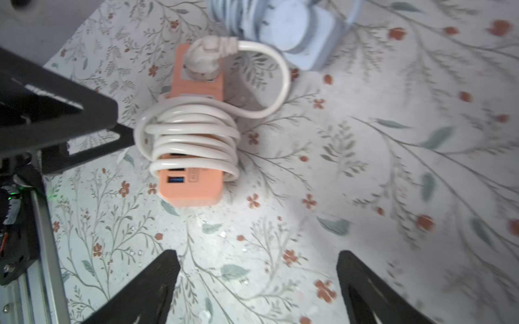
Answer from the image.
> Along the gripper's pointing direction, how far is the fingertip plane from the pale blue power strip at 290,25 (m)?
0.122 metres
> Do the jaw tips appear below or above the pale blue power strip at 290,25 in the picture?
Below
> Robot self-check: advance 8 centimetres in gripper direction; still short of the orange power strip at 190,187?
No
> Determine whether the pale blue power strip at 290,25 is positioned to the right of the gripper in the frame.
Yes
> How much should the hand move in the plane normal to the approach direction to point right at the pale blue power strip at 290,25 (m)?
Right by 0.027 metres and up by 0.114 metres
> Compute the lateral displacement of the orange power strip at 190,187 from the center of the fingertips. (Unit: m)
Left by 0.056 metres
